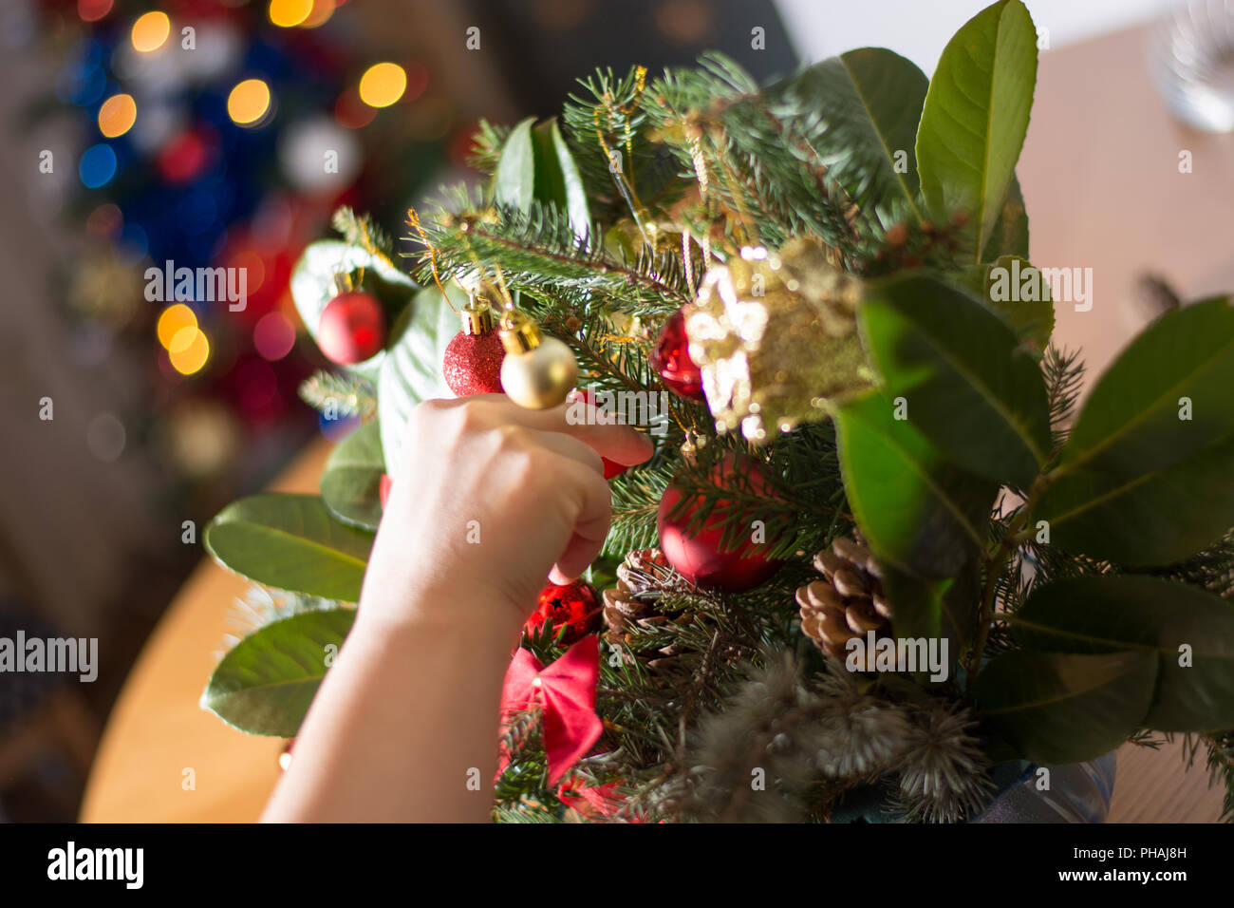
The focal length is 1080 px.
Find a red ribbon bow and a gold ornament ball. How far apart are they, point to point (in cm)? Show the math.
Red ribbon bow: at (558, 701), depth ≈ 45.2 cm
Gold ornament ball: at (539, 374), depth ≈ 41.2 cm
Gap in the image plane ≈ 13.3 cm
Depth gap = 45.2 - 41.2 = 4.0 cm
Straight-line distance = √(gap in the image plane² + depth gap²) = √(13.3² + 4.0²) = 13.9 cm
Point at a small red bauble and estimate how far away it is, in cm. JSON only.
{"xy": [710, 537], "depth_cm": 45.0}
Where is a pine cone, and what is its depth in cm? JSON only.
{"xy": [844, 599], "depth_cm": 42.9}
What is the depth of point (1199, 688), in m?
0.391
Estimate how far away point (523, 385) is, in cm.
41.4
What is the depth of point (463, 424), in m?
0.441
